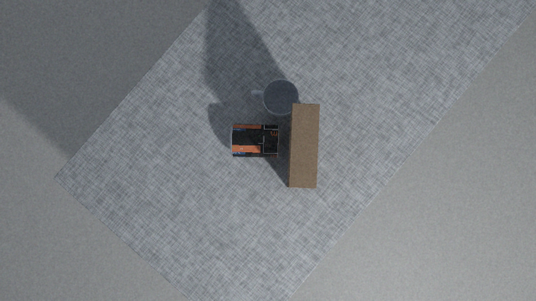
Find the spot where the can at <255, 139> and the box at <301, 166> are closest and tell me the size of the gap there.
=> 0.8 inches
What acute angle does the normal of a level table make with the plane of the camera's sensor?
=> 85 degrees
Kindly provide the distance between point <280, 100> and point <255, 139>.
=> 5.2 inches
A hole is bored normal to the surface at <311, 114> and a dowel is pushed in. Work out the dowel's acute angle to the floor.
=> 90 degrees
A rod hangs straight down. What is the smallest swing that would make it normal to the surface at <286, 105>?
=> 0 degrees
